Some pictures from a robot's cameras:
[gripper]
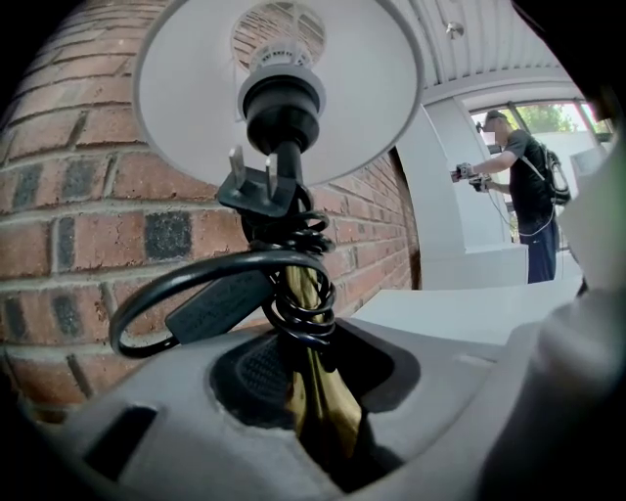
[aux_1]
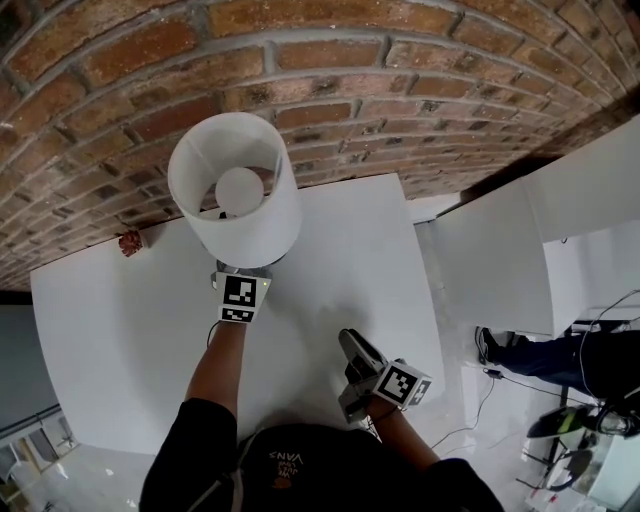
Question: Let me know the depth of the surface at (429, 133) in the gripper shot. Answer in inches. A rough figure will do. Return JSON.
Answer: {"result_in": 23}

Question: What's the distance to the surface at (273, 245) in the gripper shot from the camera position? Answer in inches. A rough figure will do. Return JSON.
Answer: {"result_in": 3}

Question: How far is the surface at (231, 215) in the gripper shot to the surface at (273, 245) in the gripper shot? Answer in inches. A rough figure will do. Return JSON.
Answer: {"result_in": 4}

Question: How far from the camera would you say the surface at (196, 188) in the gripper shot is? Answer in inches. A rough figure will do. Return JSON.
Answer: {"result_in": 5}

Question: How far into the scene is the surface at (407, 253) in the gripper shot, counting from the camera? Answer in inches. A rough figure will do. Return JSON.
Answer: {"result_in": 30}

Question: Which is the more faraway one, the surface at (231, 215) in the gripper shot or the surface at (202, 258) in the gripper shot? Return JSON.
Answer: {"result": "surface at (231, 215) in the gripper shot"}

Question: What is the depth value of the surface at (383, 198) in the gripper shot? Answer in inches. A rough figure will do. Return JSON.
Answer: {"result_in": 21}

